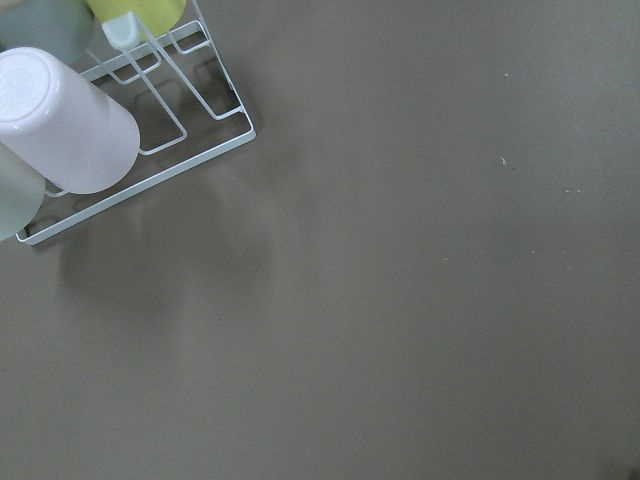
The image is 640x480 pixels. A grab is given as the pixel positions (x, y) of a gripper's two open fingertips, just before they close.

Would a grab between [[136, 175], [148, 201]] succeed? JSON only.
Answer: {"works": true}

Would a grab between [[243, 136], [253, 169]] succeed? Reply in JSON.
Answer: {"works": false, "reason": "off_balance"}

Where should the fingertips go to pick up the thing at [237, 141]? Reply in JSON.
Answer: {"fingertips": [[136, 176], [145, 201]]}

